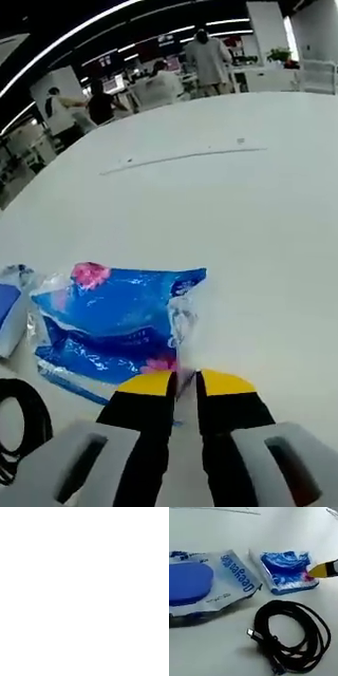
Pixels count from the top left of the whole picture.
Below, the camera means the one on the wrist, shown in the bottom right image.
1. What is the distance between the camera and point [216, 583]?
approximately 26 centimeters
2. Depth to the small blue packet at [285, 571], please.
approximately 34 centimeters
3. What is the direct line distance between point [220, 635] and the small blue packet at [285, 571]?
approximately 18 centimeters
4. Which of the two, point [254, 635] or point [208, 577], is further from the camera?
point [208, 577]
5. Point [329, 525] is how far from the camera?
approximately 89 centimeters
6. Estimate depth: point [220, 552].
approximately 30 centimeters
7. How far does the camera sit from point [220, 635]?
approximately 21 centimeters
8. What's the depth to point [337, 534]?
approximately 81 centimeters
